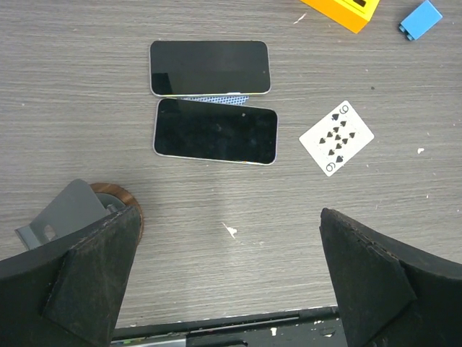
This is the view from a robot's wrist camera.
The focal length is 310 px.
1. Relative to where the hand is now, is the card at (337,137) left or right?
Right
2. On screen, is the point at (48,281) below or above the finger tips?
Below
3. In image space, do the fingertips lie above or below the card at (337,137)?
Below
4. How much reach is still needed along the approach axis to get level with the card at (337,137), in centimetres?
21.5 centimetres
